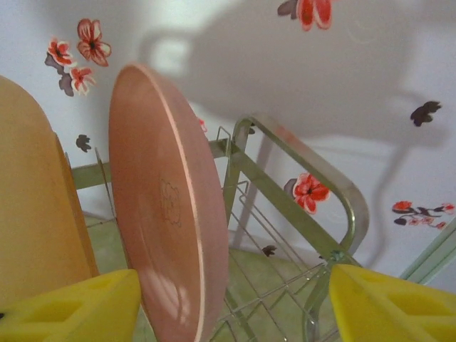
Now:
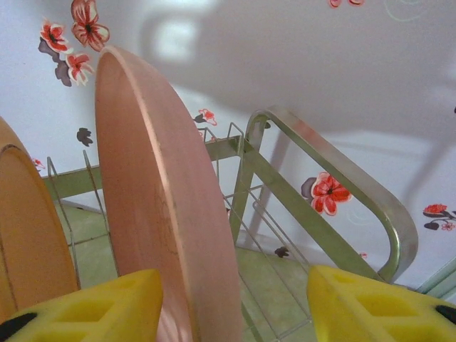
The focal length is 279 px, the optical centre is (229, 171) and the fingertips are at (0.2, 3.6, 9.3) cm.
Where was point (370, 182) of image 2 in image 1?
[337, 174]
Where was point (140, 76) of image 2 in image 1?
[160, 82]
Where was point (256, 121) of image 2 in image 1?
[242, 125]
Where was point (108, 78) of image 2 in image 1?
[126, 87]
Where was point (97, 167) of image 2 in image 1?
[107, 163]
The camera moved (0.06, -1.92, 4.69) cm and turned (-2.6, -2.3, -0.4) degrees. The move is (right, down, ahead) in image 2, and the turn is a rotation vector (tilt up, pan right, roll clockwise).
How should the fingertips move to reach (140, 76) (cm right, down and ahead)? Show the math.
Same point in image 1: (160, 82)
Lens distortion: small
With the camera's turn undone = (160, 82) rotated by (2.6, 2.3, 0.4) degrees = (171, 68)
Shift in x = 171 - 140 = 31 px
Pixels from centre = 171 - 229 = -58 px
Depth = (focal length * move right - pixels from centre * move ahead) / shift = (279 * 0.06 - (-58) * 4.69) / 31 = (16.74 - (-272.02)) / 31 = 288.76 / 31 = 9.3 cm
Right of the camera = (x - centre x) * depth / focal length = (140 - 229) * 9.3 / 279 = -3.0 cm
Down from the camera = (y - centre y) * depth / focal length = (76 - 171) * 9.3 / 279 = -3.2 cm
From the fingertips = (right, down, depth) - fingertips = (-3.0, -3.2, 9.3) - (0.2, 3.6, 9.3) = (-3.2, -6.8, 0.0) cm
Would closing now pinch that exact spot? no
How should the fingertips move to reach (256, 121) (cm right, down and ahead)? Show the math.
Same point in image 1: (242, 125)
Lens distortion: small
With the camera's turn undone = (242, 125) rotated by (2.6, 2.3, 0.4) degrees = (254, 112)
Shift in y = 112 - 121 = -9 px, too small to triangulate
Depth: about 30.5 cm
Right of the camera = (x - centre x) * depth / focal length = (256 - 229) * 30.5 / 279 = 3.0 cm
Down from the camera = (y - centre y) * depth / focal length = (121 - 171) * 30.5 / 279 = -5.5 cm
From the fingertips = (right, down, depth) - fingertips = (3.0, -5.5, 30.5) - (0.2, 3.6, 9.3) = (2.8, -9.1, 21.2) cm
Would closing now pinch that exact spot? no
